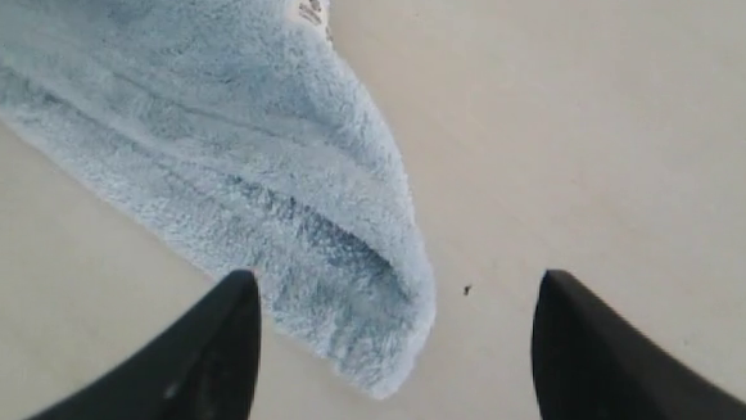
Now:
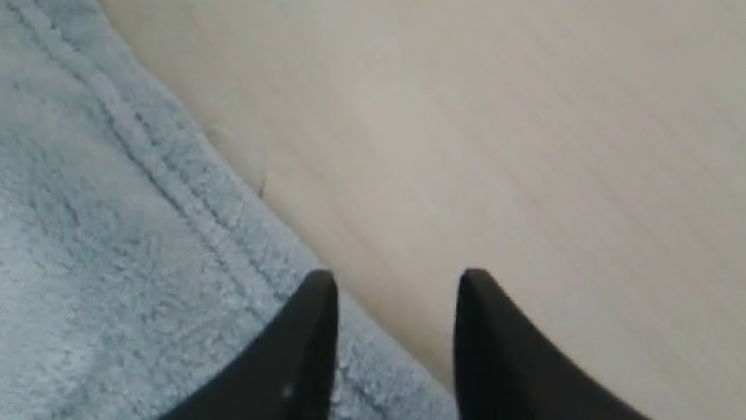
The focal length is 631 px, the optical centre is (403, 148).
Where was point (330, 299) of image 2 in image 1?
on the gripper
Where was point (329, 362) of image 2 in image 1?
on the gripper
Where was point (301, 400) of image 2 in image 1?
on the gripper
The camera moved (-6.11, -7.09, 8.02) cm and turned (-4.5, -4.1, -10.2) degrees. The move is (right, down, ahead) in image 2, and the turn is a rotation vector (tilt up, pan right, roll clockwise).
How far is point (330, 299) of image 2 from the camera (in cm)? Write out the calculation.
Match in image 1: it moves with the camera, so can't triangulate
Depth: about 10.3 cm
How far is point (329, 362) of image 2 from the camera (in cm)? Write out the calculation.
Match in image 1: it moves with the camera, so can't triangulate
Depth: about 10.4 cm
